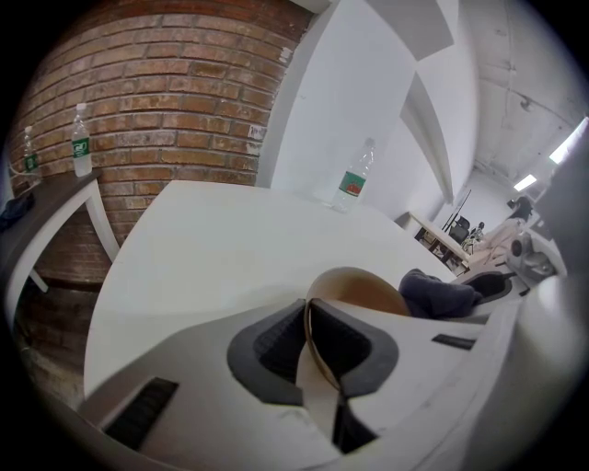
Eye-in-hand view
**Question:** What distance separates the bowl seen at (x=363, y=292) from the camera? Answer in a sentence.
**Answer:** The scene depth at the bowl seen at (x=363, y=292) is 134 millimeters.

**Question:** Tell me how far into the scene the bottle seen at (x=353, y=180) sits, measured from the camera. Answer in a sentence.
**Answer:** The bottle seen at (x=353, y=180) lies at roughly 346 millimeters from the camera.

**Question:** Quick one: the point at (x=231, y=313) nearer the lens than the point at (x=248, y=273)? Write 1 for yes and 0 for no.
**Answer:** 1

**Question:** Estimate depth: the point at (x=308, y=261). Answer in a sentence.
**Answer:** The camera is separated from the point at (x=308, y=261) by 197 millimeters.

